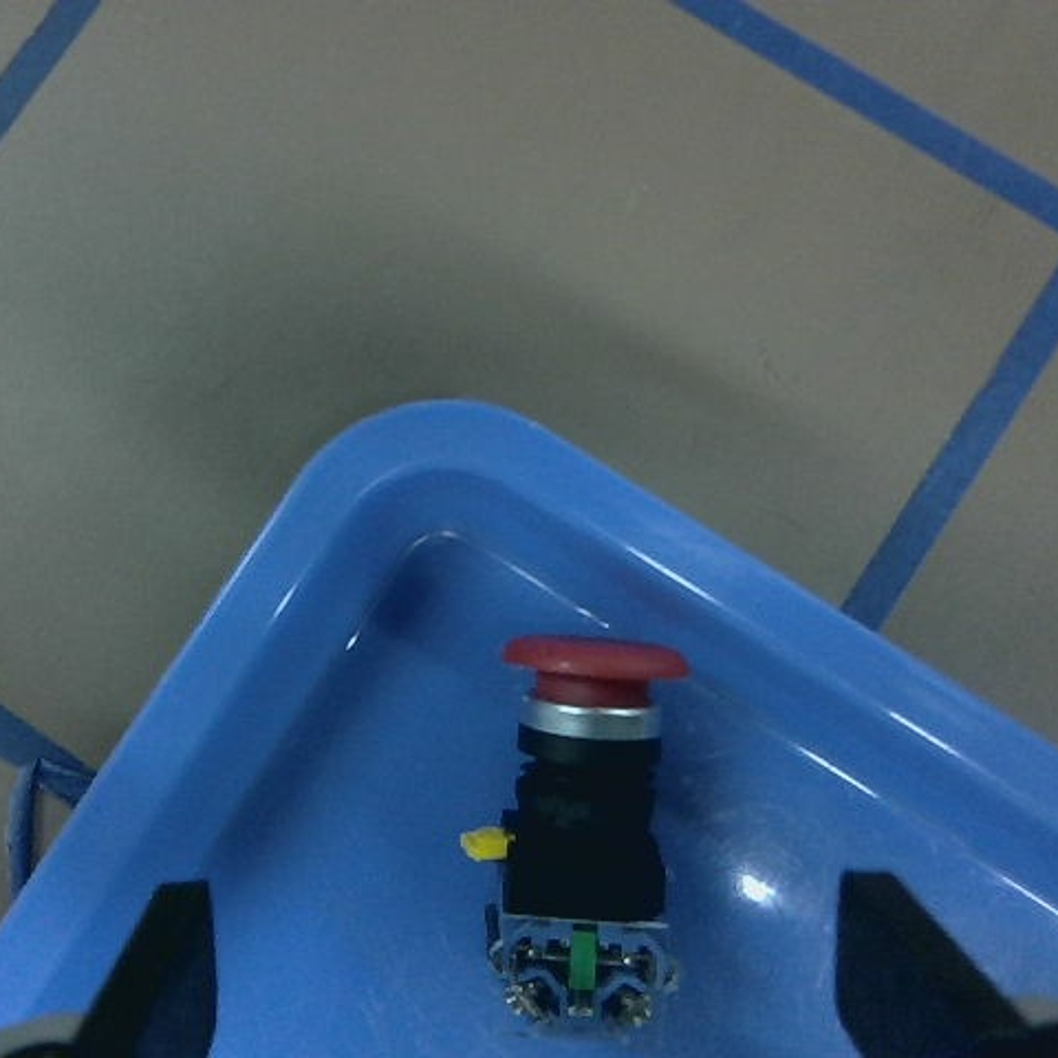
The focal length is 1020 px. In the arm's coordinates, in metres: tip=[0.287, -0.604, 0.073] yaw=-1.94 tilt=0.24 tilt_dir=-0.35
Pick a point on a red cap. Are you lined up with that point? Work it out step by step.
Red cap: at (605, 673)
Spot straight below the gripper: (505, 853)
Offset right in the picture ≈ 0.020 m
Offset up in the picture ≈ 0.035 m
Picture right, in the arm's axes = (cos(yaw), sin(yaw)) = (cos(-1.94), sin(-1.94)) = (-0.361, -0.933)
Picture up, in the arm's axes = (-sin(yaw), cos(yaw)) = (0.933, -0.361)
Move = offset right × picture right + offset up × picture up = 0.020 × (-0.361, -0.933) + 0.035 × (0.933, -0.361) = (0.025, -0.031) m
Target = tip + move = (0.287, -0.604) + (0.025, -0.031) = (0.312, -0.635) m
Distance to move = √(0.025² + (-0.031)²) = 0.040 m
Lined up (within 0.02 m)? 0.040 ≥ 0.02, so no
